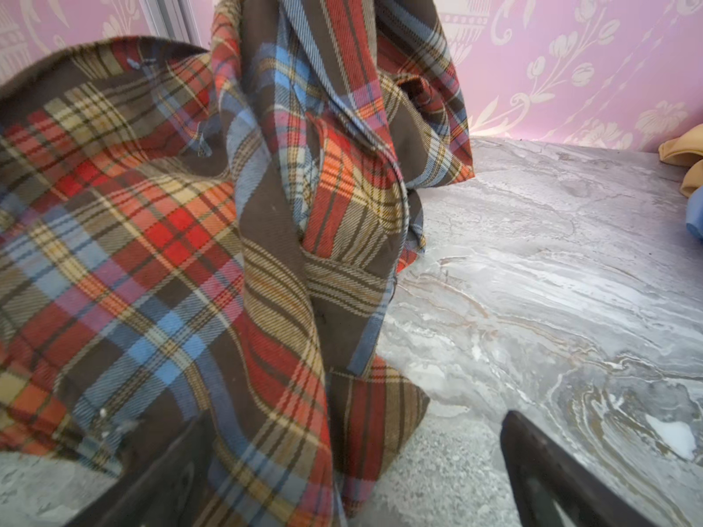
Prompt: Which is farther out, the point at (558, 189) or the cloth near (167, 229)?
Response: point at (558, 189)

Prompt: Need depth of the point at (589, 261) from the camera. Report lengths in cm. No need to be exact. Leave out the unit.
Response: 23

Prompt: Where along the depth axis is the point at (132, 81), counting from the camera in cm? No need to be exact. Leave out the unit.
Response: 17

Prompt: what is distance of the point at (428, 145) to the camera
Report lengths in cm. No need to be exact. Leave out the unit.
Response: 21

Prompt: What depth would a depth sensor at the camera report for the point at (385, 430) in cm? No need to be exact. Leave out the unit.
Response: 14

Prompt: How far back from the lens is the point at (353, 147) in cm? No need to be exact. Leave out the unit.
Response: 14

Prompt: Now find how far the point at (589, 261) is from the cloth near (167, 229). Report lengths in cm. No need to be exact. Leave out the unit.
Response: 29

